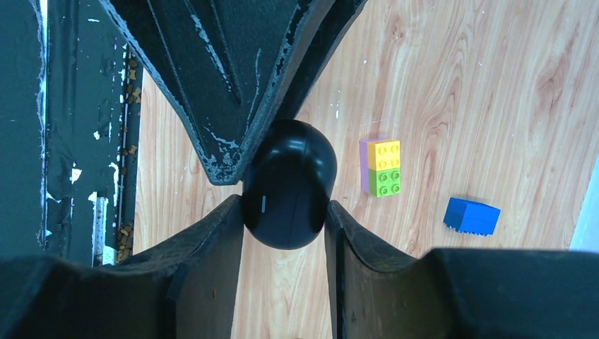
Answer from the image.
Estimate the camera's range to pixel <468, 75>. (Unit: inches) Its depth is about 15.9 inches.
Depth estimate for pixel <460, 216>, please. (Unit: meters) Depth: 0.415 meters.
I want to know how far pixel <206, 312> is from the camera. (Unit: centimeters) Depth: 8.8 centimeters.
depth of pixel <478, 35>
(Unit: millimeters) 397 millimeters or so.
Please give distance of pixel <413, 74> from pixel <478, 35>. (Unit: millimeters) approx 111 millimeters
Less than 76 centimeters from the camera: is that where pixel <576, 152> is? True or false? true
